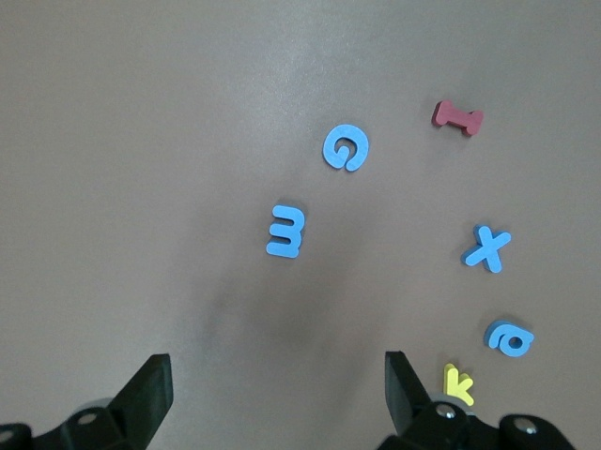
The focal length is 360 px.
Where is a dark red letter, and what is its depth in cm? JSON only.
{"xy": [457, 119], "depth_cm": 25.0}
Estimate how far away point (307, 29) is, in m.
0.24
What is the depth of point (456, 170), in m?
0.26
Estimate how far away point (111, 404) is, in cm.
11.4
